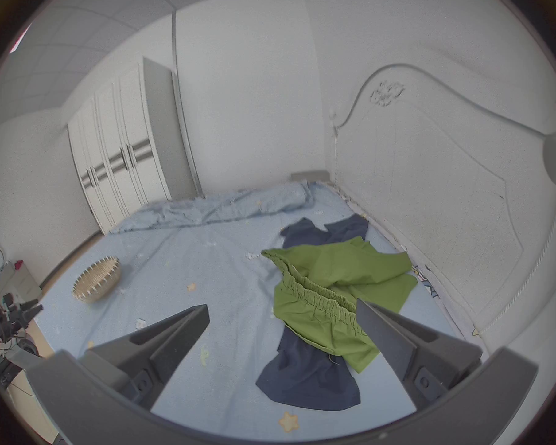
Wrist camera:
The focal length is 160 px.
Q1. how far away is pixel 337,209 from the camera in this shot
A1. approximately 81.5cm

Q2. What is the true 3D distance from pixel 302,216 to pixel 390,299?
A2. approximately 54.5cm

Q3. Depth-wise, which is further back, pixel 237,179 or pixel 302,216?
A3. pixel 237,179

Q4. Distance of pixel 299,254 from the lens?
A4. approximately 47.9cm

Q5. Does pixel 194,100 appear closer to the camera than pixel 365,253 in this picture?
A5. no

